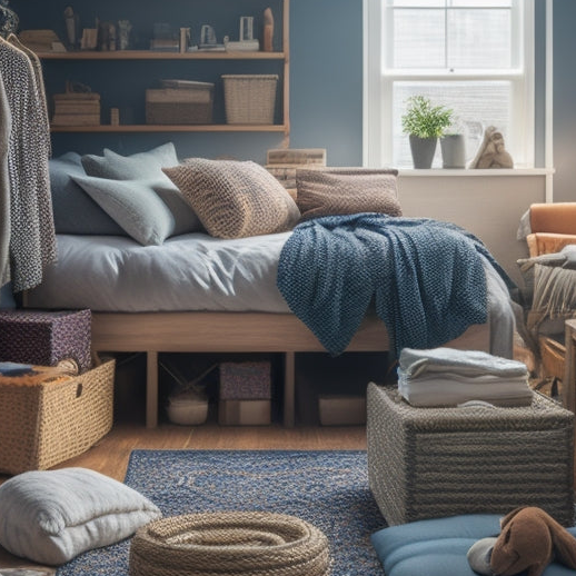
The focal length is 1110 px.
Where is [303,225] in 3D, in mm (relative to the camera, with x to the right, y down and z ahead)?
(65, -271, 4769)

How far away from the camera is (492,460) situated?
2759 mm

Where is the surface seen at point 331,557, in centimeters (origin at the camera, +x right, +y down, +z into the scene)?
(11, 67, 275)

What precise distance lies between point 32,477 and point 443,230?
207 centimetres

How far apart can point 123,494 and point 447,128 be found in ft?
13.5

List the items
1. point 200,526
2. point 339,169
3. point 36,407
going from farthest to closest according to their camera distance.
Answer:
point 339,169
point 36,407
point 200,526

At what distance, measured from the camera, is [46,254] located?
4068 millimetres

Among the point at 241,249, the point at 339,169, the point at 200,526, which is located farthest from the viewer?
the point at 339,169

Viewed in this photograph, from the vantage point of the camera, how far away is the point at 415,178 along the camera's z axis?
6.30 metres

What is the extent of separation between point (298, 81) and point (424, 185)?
952mm

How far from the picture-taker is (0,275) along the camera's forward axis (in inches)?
139

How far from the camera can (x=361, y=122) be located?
254 inches

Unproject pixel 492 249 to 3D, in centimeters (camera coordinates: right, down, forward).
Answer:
(117, -22, 634)

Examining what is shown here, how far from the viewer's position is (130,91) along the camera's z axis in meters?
6.44

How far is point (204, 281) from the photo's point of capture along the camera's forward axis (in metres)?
4.21

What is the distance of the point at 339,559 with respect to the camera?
8.95 ft

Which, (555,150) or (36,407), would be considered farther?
(555,150)

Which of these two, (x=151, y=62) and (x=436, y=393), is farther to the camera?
(x=151, y=62)

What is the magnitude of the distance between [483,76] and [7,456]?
13.1 ft

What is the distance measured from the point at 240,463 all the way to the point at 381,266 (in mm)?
952

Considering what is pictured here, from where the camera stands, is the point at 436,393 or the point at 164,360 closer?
the point at 436,393

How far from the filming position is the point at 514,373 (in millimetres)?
2919

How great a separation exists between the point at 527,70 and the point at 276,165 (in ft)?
5.40
